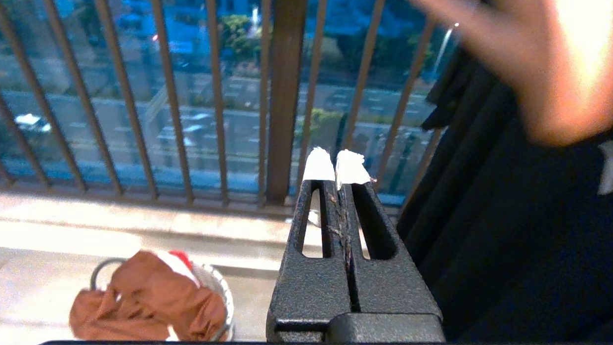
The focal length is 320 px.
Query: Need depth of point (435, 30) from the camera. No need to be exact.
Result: roughly 0.77 m
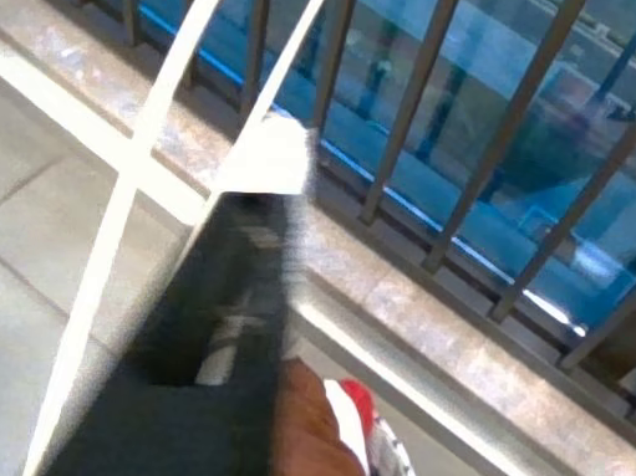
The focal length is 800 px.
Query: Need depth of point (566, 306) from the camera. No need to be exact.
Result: roughly 1.19 m
